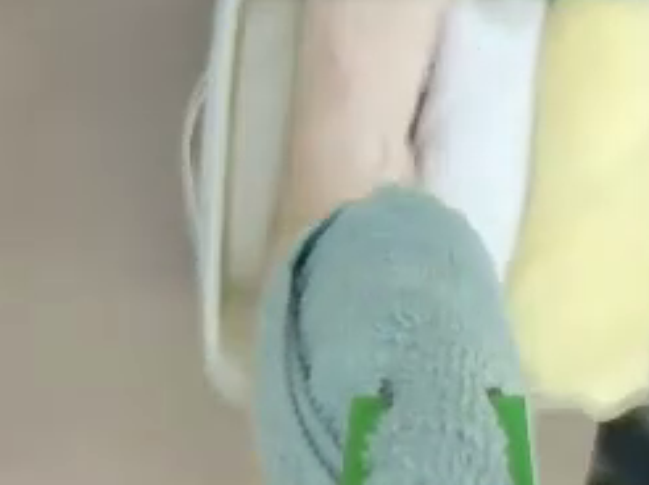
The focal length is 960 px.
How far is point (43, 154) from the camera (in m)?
0.558
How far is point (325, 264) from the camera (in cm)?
19.5
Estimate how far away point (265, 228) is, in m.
0.590
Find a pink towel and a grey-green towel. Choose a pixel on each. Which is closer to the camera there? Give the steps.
Pink towel: pixel (336, 138), depth ≈ 51.5 cm
Grey-green towel: pixel (386, 336), depth ≈ 16.1 cm
Compare the depths: 16.1 < 51.5
Closer: grey-green towel
